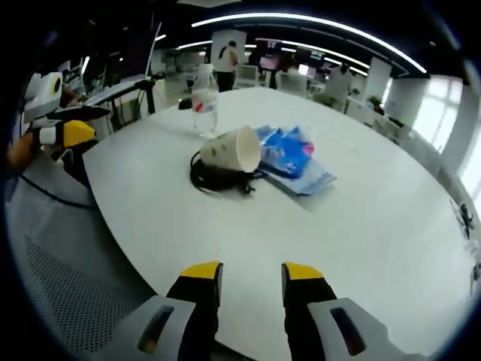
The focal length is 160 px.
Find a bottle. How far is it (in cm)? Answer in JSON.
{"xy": [204, 88], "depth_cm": 28.1}
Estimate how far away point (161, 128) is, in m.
0.393
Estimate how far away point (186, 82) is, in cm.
366.4
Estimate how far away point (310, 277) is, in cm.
8.2
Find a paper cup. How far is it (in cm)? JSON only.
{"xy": [234, 150], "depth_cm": 21.2}
